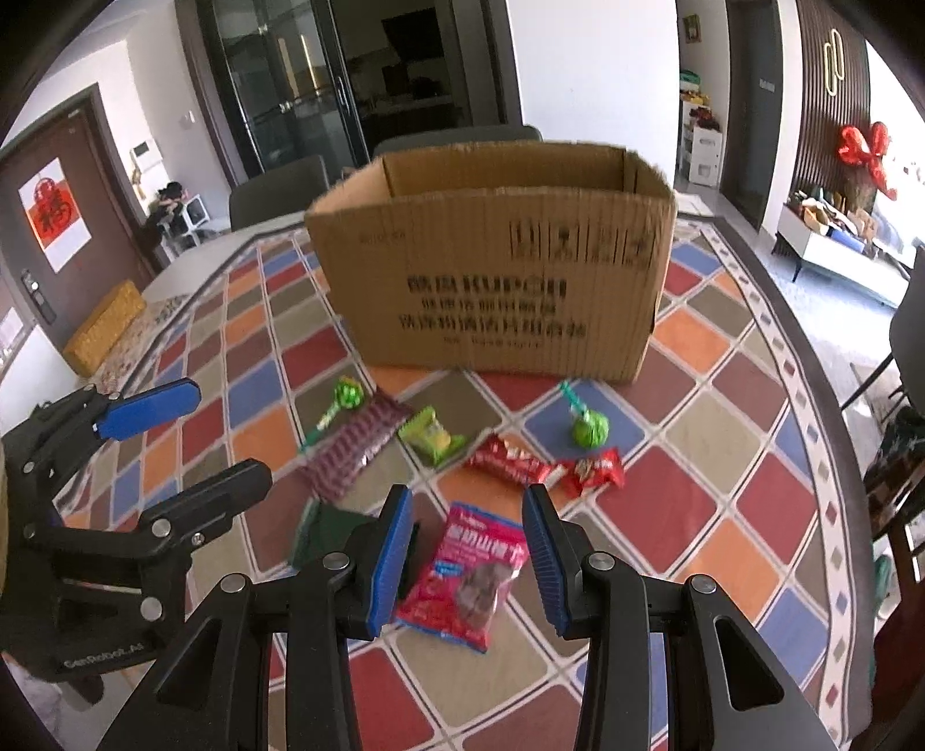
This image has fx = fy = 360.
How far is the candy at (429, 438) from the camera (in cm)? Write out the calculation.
Real size ≈ 2.6 cm
Edge pixels: (417, 453), (442, 425)
Size in the image = √((442 - 417)² + (453 - 425)²) = 38 px
Distance = focal length × real size / size in the image = 360 × 2.6 / 38 = 24.6 cm
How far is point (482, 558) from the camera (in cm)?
18.5
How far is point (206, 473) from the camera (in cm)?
26.4
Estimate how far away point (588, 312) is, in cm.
21.2
